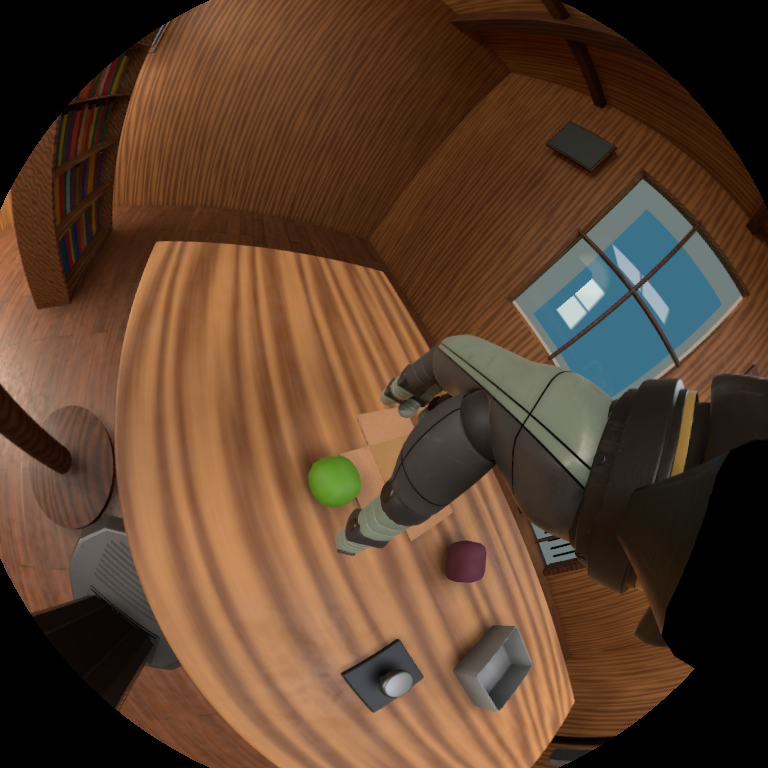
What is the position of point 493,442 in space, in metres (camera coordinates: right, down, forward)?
(0.037, 0.020, 0.079)

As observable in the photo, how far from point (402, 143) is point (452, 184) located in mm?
789

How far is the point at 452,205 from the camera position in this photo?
84.29 inches

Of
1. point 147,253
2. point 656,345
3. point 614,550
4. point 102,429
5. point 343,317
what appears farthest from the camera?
point 656,345

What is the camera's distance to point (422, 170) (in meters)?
2.334

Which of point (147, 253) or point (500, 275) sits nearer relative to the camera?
point (147, 253)

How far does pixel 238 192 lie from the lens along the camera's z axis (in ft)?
5.938

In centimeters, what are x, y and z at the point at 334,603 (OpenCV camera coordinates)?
(-5.6, 24.8, 20.8)

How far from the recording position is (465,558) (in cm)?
28.3

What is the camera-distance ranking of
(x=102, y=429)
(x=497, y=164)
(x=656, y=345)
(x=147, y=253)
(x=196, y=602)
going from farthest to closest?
(x=497, y=164)
(x=656, y=345)
(x=147, y=253)
(x=102, y=429)
(x=196, y=602)

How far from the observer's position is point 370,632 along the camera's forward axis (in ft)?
0.658

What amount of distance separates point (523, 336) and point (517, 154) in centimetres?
184.0

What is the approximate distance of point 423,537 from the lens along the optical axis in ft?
1.043

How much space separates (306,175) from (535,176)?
228.1 centimetres

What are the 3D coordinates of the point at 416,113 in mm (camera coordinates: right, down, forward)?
(352, -2934, 1611)

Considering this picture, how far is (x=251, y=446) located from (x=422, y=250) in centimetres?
279.8

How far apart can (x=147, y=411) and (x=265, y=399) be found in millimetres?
158

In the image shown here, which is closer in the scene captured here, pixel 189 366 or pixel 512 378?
pixel 512 378

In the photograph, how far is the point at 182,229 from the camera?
1.434m

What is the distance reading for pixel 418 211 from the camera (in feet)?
8.152

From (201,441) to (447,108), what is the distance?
357.4 centimetres

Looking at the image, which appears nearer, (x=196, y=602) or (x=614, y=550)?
(x=614, y=550)

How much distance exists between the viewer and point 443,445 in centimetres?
9.0
